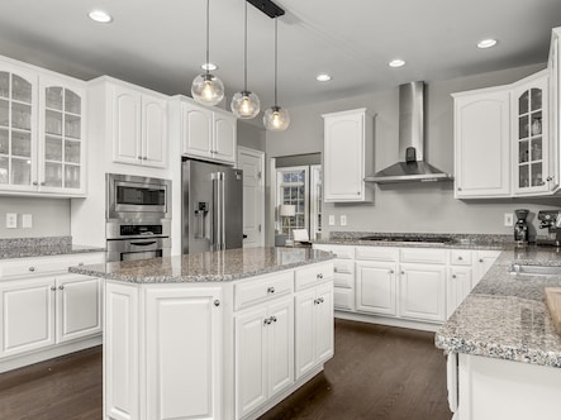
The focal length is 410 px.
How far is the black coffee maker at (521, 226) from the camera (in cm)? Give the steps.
Edges: (521, 208), (520, 244)
Real size ≈ 33.4 cm
Size in pixels = √((521 - 520)² + (244 - 208)²) = 36 px
Distance from the camera = focal length · real size / size in pixels = 410 · 33.4 / 36 = 380.4 cm
